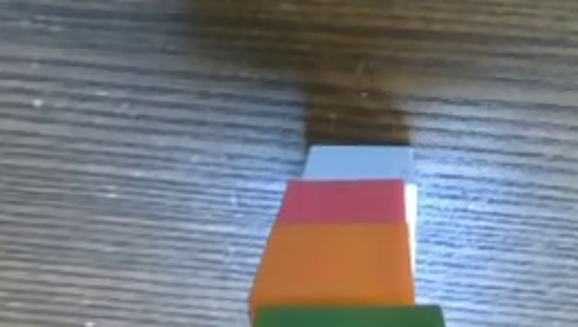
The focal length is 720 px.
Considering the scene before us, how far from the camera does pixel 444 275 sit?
0.630ft

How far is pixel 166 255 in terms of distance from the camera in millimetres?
199

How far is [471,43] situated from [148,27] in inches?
3.04

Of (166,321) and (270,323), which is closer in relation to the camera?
(270,323)

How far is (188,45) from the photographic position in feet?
0.586

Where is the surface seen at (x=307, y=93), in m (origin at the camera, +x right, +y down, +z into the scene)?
(0.005, -0.017, 0.179)

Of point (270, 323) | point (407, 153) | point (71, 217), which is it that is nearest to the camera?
point (270, 323)

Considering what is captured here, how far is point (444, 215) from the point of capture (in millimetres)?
186

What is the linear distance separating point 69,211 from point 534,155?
0.123 metres

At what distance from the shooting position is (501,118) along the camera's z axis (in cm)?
17.6

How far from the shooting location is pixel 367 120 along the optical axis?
0.180 meters

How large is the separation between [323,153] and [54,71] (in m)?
0.070

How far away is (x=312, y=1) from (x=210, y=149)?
46 mm

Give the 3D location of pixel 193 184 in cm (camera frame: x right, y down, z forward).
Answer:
(-2.4, 0.6, 19.1)

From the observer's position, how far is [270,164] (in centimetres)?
18.7

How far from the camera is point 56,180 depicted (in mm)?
195

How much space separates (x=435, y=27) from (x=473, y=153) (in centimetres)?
3.3

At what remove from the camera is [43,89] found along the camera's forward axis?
18.7 cm

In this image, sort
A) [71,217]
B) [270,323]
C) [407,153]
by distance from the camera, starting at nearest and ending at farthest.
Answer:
[270,323], [407,153], [71,217]

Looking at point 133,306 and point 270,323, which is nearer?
point 270,323

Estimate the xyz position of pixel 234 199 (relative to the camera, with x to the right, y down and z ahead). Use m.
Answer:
(-0.014, 0.010, 0.192)

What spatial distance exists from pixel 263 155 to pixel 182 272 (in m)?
0.042

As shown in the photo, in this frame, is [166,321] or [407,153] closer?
[407,153]
